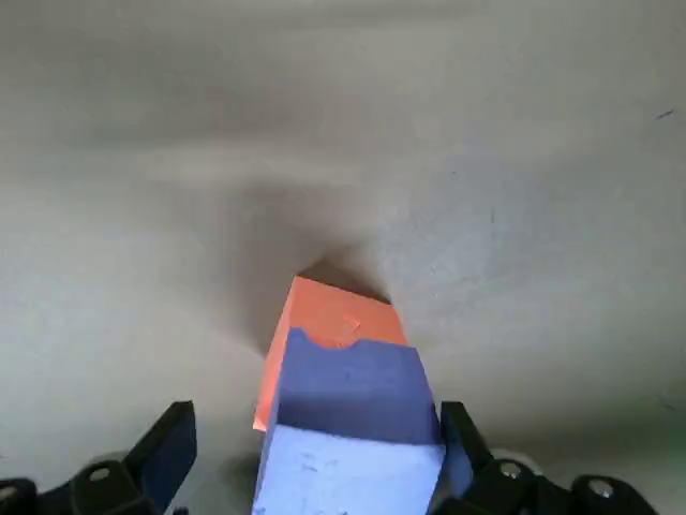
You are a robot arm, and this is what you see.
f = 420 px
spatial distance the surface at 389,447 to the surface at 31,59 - 22.8 centimeters
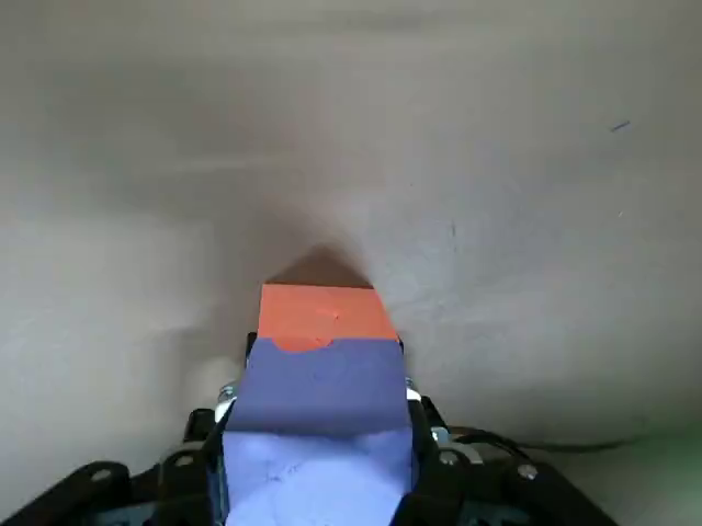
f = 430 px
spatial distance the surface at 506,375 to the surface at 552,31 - 19.6 centimeters
